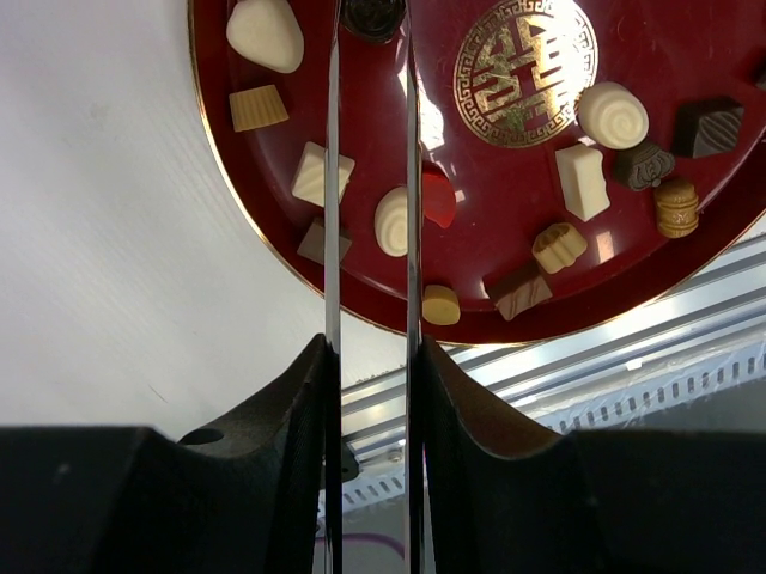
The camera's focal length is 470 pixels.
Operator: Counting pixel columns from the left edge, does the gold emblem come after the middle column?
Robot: yes
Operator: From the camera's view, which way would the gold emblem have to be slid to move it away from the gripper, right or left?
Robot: right
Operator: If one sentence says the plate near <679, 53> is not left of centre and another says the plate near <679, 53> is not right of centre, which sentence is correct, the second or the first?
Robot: the first
